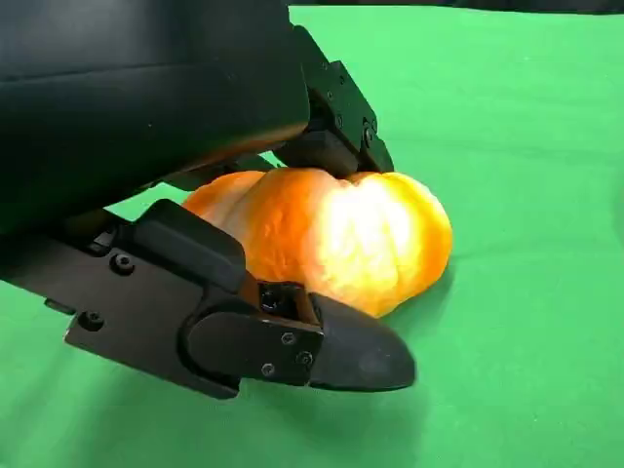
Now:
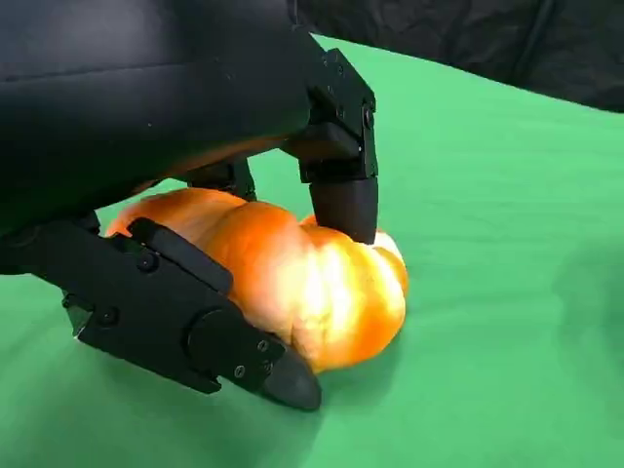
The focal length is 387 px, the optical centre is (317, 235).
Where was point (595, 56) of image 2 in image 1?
out of view
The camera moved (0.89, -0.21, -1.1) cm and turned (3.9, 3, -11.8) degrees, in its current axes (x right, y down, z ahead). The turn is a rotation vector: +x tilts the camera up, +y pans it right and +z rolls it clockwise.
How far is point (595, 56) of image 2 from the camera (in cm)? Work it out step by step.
In image 1: out of view, so can't triangulate
Depth by eye ≈ 70.2 cm
